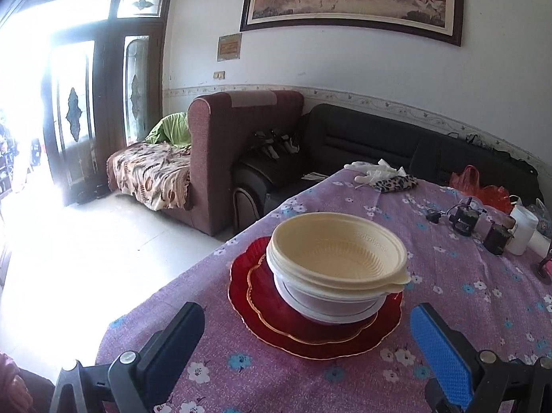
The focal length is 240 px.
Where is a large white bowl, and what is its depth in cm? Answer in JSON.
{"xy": [336, 250], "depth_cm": 30.9}
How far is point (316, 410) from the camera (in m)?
0.189
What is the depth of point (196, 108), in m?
1.109
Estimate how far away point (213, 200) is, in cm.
143.5
